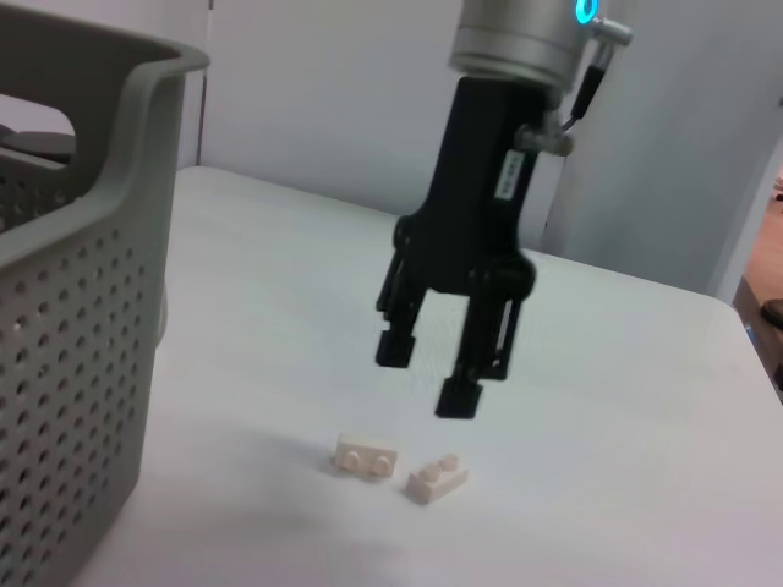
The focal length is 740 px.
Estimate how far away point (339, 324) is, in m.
0.54
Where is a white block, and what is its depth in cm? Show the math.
Position in the image: (362, 455)
Opposite edges: (337, 450), (395, 461)
Span in the image = √((395 - 337)² + (461 - 450)²) = 59 px
True span ≈ 3.1 cm
Depth = focal length · true span / span in the image = 740 · 3.1 / 59 = 38.9 cm
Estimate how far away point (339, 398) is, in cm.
44.8
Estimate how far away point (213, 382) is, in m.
0.44
